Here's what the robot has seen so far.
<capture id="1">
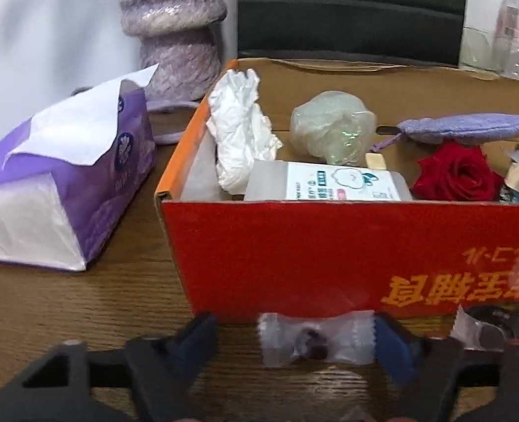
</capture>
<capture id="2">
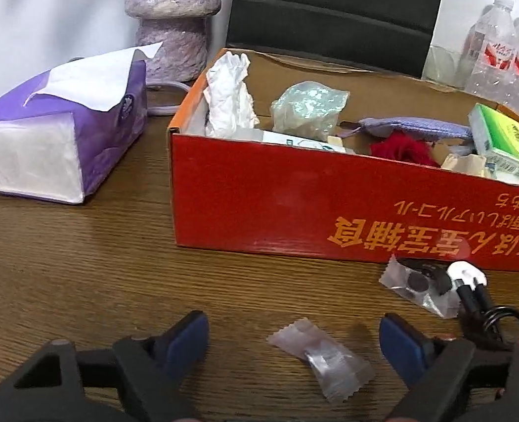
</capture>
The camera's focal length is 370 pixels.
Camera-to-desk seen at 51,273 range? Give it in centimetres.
I'd say 18.3 centimeters.
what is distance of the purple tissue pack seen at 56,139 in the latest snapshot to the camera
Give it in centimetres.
It's about 20.6 centimeters away.
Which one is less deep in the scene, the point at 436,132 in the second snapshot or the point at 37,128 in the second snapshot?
It looks like the point at 37,128 in the second snapshot is nearer.
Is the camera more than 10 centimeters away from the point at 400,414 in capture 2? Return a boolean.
False
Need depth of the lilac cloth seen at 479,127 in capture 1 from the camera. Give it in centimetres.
Looks like 20.0 centimeters.
